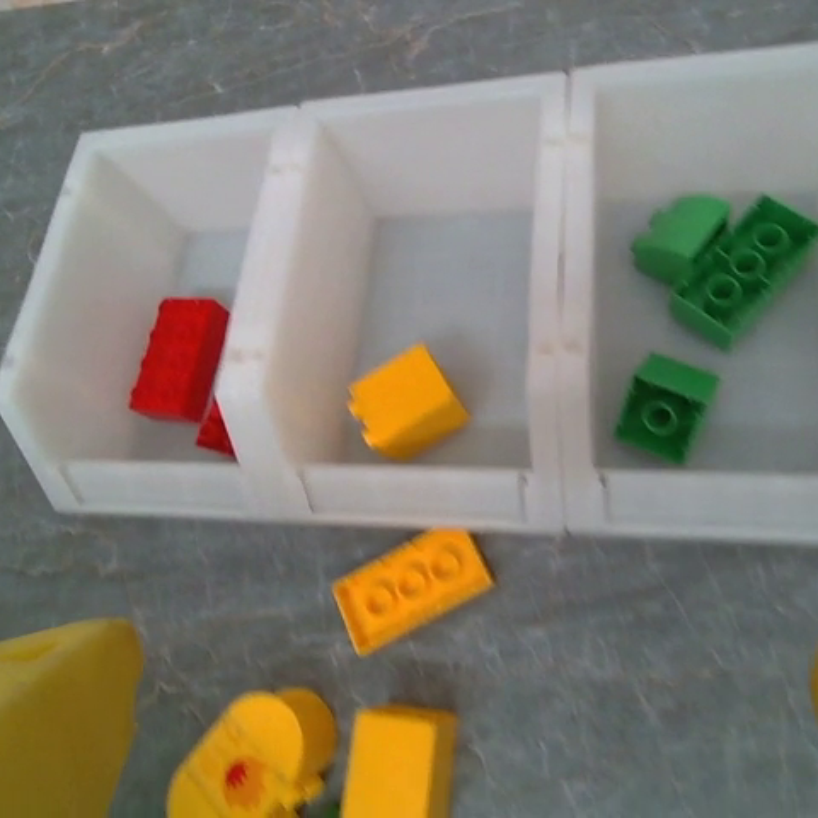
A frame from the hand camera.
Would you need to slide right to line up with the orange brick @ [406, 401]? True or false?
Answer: False.
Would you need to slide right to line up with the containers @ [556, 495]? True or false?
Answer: True.
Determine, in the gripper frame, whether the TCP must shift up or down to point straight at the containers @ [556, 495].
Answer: Down.
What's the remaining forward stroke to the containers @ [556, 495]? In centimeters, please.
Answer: 13.7 cm.
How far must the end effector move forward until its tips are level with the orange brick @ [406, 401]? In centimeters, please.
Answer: 18.9 cm.
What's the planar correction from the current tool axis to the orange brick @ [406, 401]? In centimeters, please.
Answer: Left 3.1 cm, down 5.2 cm.
